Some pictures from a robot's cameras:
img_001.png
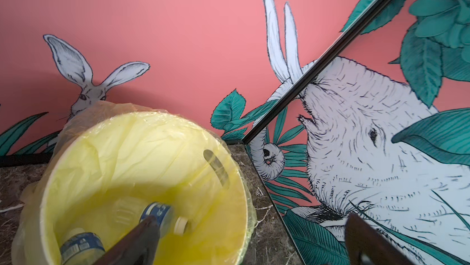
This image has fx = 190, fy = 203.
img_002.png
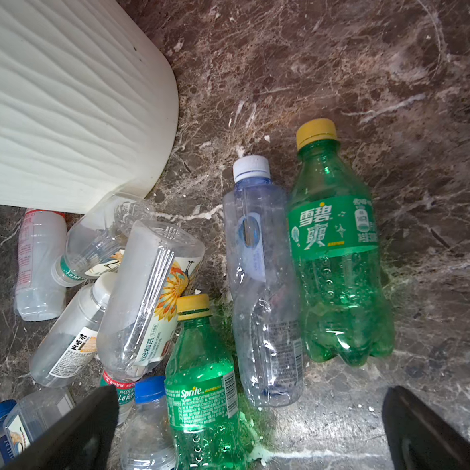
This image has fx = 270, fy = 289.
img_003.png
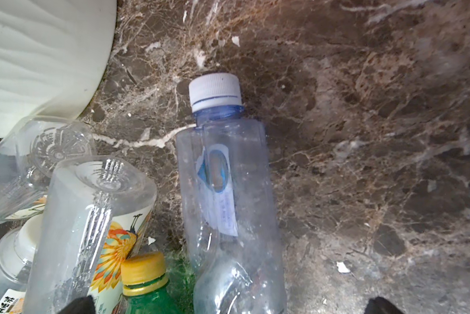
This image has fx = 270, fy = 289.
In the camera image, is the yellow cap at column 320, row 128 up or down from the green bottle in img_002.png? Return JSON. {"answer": "up"}
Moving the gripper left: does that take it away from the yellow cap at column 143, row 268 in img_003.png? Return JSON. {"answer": false}
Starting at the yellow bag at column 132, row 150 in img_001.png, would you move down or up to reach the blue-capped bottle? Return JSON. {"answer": "down"}
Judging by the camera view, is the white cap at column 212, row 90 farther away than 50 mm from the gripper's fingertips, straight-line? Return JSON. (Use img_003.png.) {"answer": true}
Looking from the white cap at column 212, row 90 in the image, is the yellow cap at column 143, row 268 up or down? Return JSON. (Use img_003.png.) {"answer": "down"}
